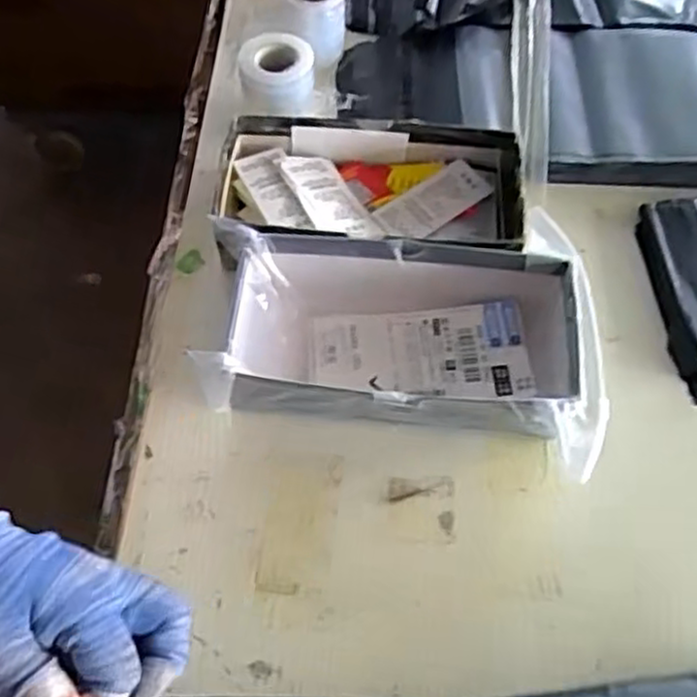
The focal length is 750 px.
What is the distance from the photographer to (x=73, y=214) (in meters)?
1.61

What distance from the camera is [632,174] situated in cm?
58.4

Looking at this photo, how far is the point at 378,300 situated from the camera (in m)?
0.53

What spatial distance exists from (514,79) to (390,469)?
1.141 feet

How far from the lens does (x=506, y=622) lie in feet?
1.43

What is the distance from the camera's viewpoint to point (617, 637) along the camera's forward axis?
43.2cm

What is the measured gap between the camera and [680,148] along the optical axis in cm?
57.3

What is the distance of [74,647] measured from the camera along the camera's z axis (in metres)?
0.33

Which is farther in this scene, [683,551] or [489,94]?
[489,94]

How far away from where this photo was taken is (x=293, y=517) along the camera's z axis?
46.6 cm

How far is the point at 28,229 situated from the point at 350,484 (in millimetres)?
1384

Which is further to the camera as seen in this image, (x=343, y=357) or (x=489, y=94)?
(x=489, y=94)

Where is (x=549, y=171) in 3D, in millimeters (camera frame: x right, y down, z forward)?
(156, -139, 590)

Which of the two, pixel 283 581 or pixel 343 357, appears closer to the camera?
pixel 283 581

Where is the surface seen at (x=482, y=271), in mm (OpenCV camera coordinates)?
(90, -52, 510)

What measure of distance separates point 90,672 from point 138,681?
0.071 ft

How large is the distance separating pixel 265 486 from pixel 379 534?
7.8 cm

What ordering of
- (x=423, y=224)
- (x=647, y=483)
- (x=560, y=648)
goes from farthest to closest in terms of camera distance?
(x=423, y=224) > (x=647, y=483) > (x=560, y=648)

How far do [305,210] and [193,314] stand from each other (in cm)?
11.1

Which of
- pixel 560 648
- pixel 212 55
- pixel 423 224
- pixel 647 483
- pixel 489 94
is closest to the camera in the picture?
pixel 560 648

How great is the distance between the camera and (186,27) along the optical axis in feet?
4.15

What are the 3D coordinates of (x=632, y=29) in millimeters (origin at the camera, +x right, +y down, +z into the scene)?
(240, -271, 640)

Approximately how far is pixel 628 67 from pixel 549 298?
24.6 centimetres
